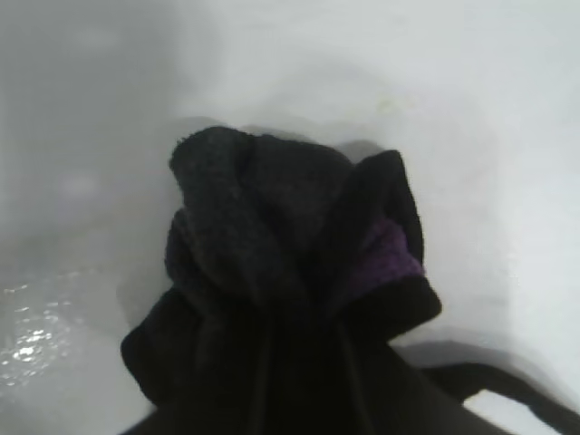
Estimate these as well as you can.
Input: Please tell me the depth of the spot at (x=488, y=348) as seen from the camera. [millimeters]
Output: 130 millimeters, roughly.
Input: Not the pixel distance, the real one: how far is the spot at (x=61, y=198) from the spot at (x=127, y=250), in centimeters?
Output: The distance is about 2.4 centimeters.
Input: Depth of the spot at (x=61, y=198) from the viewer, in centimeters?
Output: That's 13.6 centimeters.
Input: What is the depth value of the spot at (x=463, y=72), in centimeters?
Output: It's about 12.4 centimeters away.
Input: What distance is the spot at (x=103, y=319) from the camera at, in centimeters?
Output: 13.8 centimeters, roughly.
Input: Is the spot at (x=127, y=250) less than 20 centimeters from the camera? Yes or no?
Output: Yes.
